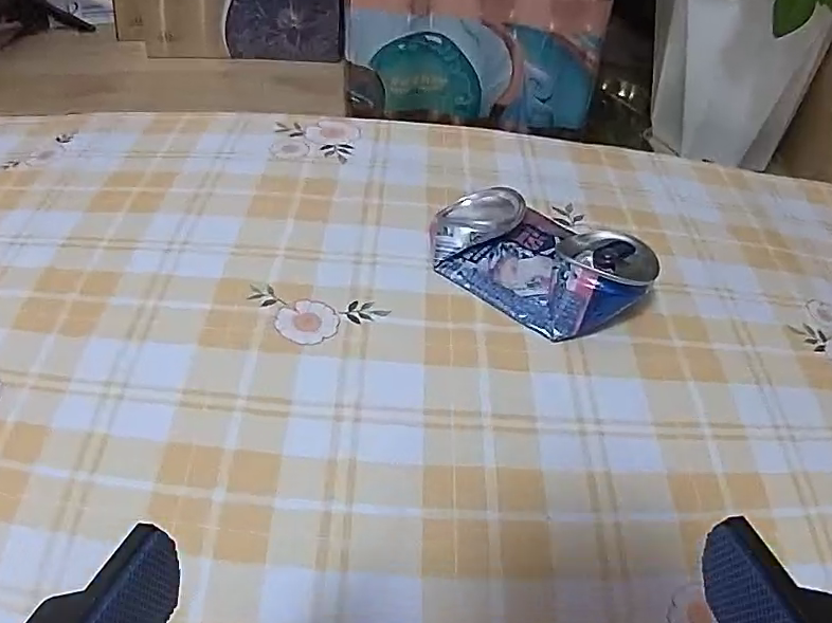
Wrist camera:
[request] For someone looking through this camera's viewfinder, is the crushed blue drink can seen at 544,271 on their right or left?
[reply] Right
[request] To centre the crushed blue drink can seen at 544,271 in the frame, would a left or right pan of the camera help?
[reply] Right
